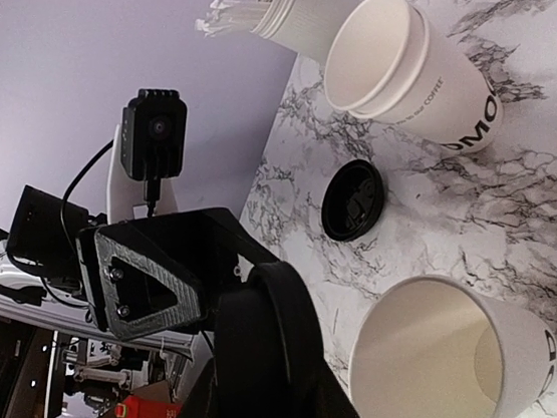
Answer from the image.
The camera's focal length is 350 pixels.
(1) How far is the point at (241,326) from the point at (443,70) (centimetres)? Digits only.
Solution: 18.6
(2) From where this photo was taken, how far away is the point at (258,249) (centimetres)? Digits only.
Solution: 17.9
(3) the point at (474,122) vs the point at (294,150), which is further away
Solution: point at (294,150)
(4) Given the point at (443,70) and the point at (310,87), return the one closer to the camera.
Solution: point at (443,70)
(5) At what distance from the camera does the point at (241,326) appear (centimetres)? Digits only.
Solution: 8.4
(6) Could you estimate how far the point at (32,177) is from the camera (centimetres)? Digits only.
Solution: 60.3
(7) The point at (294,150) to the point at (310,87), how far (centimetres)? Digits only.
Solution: 11.6
